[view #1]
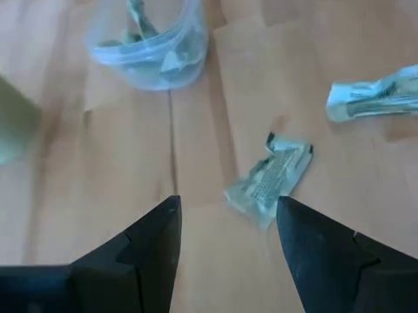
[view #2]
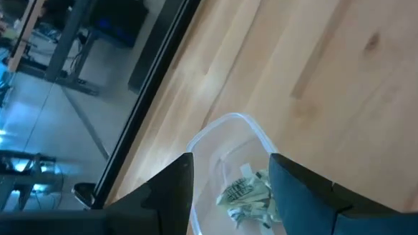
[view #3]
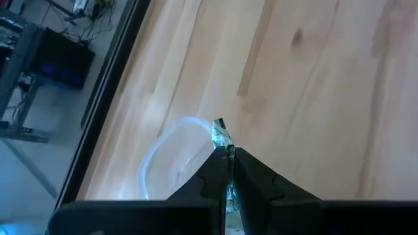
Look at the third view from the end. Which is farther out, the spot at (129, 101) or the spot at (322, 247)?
spot at (129, 101)

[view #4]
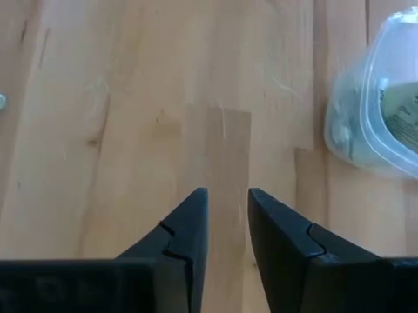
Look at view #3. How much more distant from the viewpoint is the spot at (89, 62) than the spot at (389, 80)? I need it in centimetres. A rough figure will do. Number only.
201

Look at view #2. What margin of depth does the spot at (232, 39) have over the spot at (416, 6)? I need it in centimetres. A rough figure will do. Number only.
12

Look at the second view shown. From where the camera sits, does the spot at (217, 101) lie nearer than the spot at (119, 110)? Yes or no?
yes

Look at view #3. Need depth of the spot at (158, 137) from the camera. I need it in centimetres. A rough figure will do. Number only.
26

